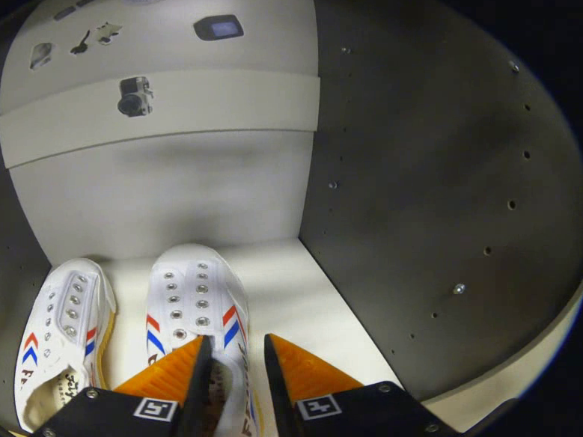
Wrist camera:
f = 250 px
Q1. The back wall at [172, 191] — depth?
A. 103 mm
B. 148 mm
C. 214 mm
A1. C. 214 mm

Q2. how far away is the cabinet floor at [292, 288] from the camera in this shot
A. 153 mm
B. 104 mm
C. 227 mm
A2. C. 227 mm

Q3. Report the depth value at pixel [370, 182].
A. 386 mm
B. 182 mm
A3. B. 182 mm

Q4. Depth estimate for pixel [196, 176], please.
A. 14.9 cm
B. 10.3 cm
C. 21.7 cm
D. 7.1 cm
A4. C. 21.7 cm

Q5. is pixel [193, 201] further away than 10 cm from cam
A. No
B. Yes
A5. B. Yes

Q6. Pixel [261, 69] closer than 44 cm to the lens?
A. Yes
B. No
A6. A. Yes

